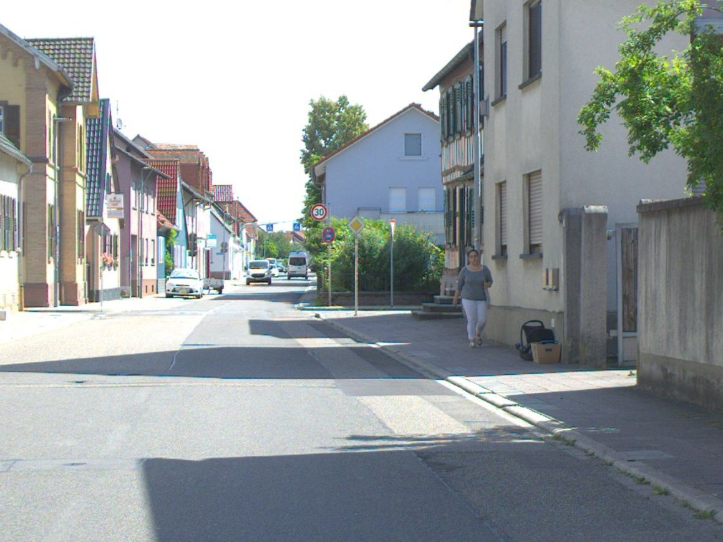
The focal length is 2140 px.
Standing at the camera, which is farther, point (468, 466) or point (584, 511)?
point (468, 466)

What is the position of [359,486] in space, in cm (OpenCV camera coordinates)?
(-2, 143, 1432)

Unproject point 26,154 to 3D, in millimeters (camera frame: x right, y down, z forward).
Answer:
(-9331, -3216, 59555)

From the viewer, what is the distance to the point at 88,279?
7928 cm

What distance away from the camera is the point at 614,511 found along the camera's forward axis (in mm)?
13002

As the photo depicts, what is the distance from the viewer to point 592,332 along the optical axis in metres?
29.0

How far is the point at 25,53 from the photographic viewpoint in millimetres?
72798

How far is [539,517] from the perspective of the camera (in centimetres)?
1269

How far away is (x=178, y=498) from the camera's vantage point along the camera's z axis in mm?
13447

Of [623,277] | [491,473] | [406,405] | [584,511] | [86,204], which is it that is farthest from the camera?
[86,204]

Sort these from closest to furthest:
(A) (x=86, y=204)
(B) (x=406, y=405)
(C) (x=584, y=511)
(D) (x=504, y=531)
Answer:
(D) (x=504, y=531) < (C) (x=584, y=511) < (B) (x=406, y=405) < (A) (x=86, y=204)

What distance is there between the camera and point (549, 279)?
32.8 metres

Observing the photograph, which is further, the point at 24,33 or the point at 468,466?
the point at 24,33

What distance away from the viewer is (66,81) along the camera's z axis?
239 ft

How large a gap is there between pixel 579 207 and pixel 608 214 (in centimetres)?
230

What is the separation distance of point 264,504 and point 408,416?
7.32m

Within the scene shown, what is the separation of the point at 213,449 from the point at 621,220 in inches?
464

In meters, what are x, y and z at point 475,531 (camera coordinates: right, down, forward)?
(0.64, 1.45, 11.98)

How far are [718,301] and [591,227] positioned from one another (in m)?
8.12

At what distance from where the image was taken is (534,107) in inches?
1355

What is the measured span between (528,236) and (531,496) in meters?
21.5

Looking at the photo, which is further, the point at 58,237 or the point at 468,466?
the point at 58,237

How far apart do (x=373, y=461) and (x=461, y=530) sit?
3.90 metres
